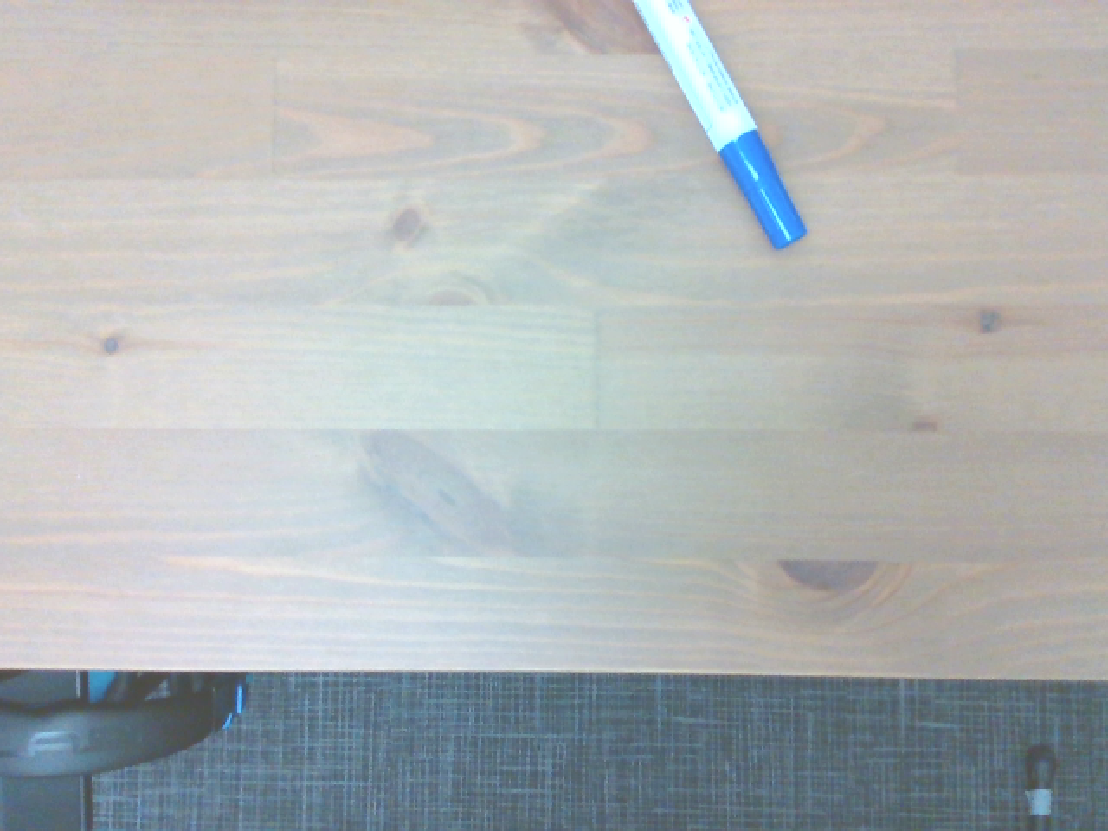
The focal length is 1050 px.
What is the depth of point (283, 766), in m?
1.11
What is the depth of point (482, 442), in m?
0.38
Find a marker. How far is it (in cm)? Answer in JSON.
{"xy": [759, 177], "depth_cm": 36.3}
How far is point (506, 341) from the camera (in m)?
0.38
